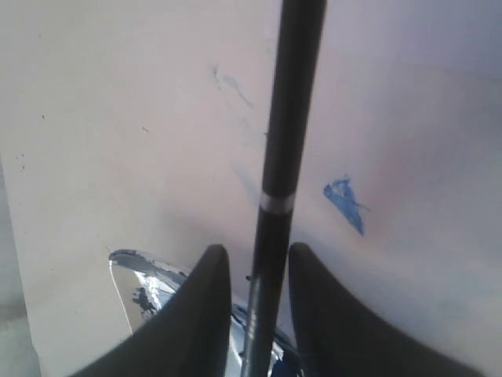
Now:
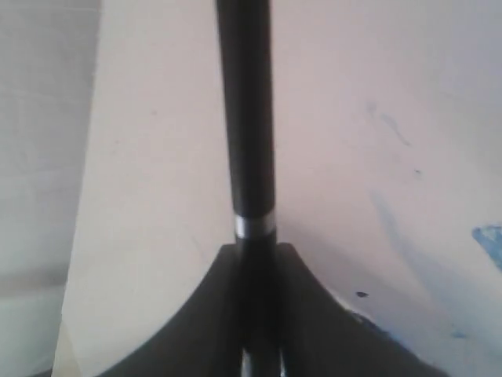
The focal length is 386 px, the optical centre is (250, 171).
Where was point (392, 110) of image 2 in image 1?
[225, 69]
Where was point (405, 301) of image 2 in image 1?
hidden
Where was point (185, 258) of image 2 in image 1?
[105, 267]
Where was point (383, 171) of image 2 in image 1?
[236, 140]
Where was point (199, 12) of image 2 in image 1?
out of view
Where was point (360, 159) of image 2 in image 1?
[214, 131]
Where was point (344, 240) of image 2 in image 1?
[224, 222]
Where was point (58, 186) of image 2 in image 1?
out of view
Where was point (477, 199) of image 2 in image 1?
[319, 154]
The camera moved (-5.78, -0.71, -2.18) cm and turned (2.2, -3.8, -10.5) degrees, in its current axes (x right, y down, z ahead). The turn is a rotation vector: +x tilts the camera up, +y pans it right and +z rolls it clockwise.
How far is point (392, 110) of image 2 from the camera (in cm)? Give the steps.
Match in image 1: (225, 69)
Lens distortion: small
With the camera's turn undone = (225, 69) rotated by (-2.2, 3.8, 10.5) degrees = (268, 84)
Parallax in x = 268 - 392 = -124 px
Pixels from centre = 268 - 250 = 18 px
Depth = (focal length × move right - pixels from centre × move ahead) / parallax = (386 × (-5.78) - 18 × (-2.18)) / (-124) = (-2231.08 - (-39.24)) / (-124) = -2191.84 / (-124) = 17.7 cm
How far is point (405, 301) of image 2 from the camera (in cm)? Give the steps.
Match in image 1: hidden, so can't triangulate
Estimated depth ≈ 19.2 cm
